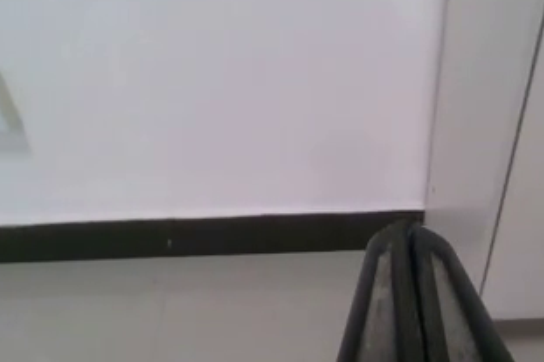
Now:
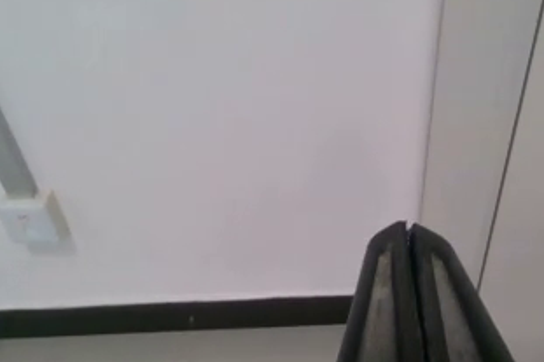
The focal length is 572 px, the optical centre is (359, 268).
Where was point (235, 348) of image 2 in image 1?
[219, 276]
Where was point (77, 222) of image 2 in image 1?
[30, 111]
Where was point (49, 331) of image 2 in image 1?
[4, 256]
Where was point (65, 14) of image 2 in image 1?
out of view
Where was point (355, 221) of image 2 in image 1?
[359, 113]
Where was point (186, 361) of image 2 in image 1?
[162, 289]
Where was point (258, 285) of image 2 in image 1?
[245, 199]
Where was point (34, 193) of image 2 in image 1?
out of view
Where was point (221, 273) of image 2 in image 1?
[202, 182]
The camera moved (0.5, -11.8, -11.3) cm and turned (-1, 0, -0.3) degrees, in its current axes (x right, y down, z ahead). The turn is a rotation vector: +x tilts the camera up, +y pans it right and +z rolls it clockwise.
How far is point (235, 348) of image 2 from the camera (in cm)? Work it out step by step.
Same point in image 1: (219, 276)
Lens distortion: small
Without the rotation = (219, 276) rotated by (1, 0, 0.3) degrees = (219, 265)
Shift in y = 265 - 348 = -83 px
Pixels from centre = 265 - 268 = -3 px
Depth = (focal length * move down - pixels from centre * move ahead) / shift = (572 * (-11.8) - (-3) * (-11.3)) / (-83) = (-6749.6 - 33.9) / (-83) = -6783.5 / (-83) = 81.7 cm
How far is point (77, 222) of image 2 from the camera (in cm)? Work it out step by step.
Same point in image 1: (30, 111)
Lens distortion: small
Without the rotation = (30, 111) rotated by (1, 0, 0.3) degrees = (29, 98)
Shift in y = 98 - 222 = -124 px
Pixels from centre = 98 - 268 = -170 px
Depth = (focal length * move down - pixels from centre * move ahead) / shift = (572 * (-11.8) - (-170) * (-11.3)) / (-124) = (-6749.6 - 1921) / (-124) = -8670.6 / (-124) = 69.9 cm
